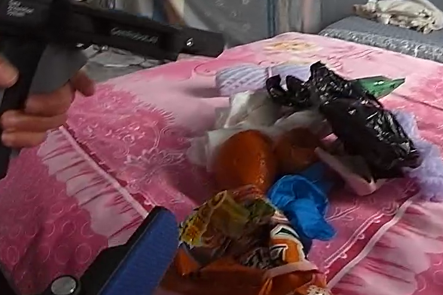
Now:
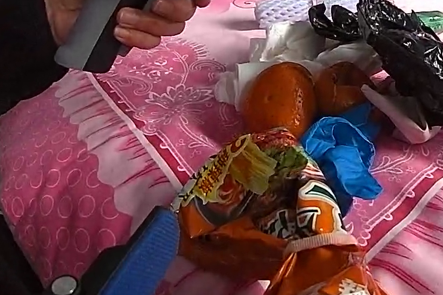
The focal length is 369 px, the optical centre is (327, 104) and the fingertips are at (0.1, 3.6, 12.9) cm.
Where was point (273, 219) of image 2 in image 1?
[251, 255]
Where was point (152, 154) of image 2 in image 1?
[138, 209]
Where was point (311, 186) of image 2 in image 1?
[279, 228]
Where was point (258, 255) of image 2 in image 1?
[241, 284]
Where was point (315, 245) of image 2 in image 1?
[286, 271]
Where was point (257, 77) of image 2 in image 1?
[225, 142]
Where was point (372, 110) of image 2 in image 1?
[325, 168]
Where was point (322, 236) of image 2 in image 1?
[291, 264]
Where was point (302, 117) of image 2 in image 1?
[266, 176]
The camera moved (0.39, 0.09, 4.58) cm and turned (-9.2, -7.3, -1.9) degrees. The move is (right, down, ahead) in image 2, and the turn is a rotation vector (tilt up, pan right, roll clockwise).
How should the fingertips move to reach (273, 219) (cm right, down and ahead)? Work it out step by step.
Same point in image 1: (251, 255)
Lens distortion: too large to triangulate
Estimated depth: about 14.7 cm
Right of the camera: about -2.3 cm
Down from the camera: about 4.8 cm
Offset = (right, down, depth) - fingertips = (-2.3, 4.8, 14.7) - (0.1, 3.6, 12.9) = (-2.4, 1.2, 1.8) cm
Is that point where the fingertips would close? maybe
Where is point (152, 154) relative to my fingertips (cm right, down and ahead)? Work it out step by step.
Same point in image 1: (138, 209)
Lens distortion: too large to triangulate
Estimated depth: about 22.0 cm
Right of the camera: about -11.5 cm
Down from the camera: about 3.3 cm
Offset = (right, down, depth) - fingertips = (-11.5, 3.3, 22.0) - (0.1, 3.6, 12.9) = (-11.6, -0.3, 9.1) cm
Is that point where the fingertips would close? no
